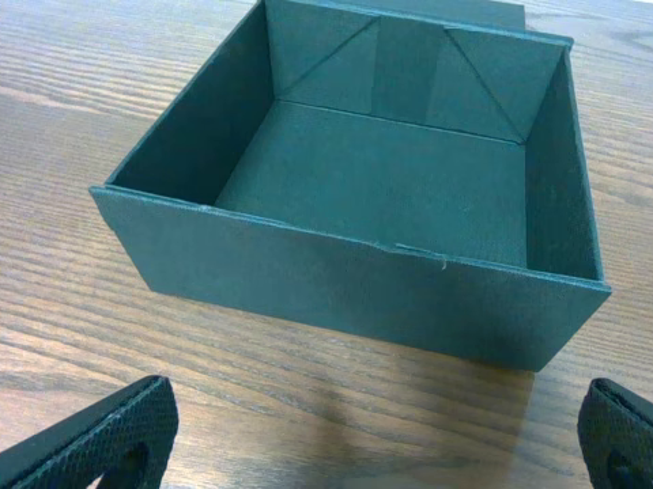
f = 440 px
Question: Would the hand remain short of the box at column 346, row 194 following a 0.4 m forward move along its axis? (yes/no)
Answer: No.

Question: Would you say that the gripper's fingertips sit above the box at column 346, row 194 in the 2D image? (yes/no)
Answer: No.

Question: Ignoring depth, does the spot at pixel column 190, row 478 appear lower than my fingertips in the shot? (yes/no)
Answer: Yes.

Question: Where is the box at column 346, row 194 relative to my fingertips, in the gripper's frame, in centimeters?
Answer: 1.8 to the left; 2.4 down; 19.8 forward

